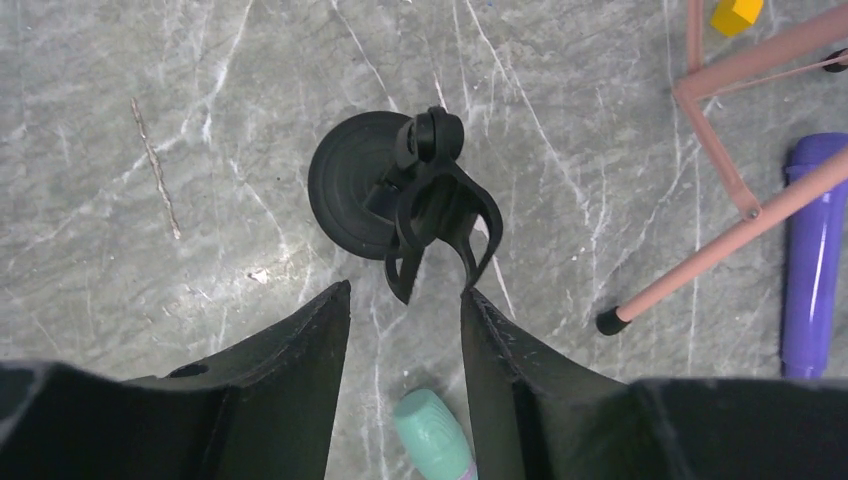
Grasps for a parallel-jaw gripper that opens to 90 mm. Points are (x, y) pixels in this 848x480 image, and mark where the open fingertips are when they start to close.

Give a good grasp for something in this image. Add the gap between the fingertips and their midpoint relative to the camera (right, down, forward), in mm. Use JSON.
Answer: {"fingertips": [[361, 225], [493, 192]], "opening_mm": 59, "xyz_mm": [3, -14, 182]}

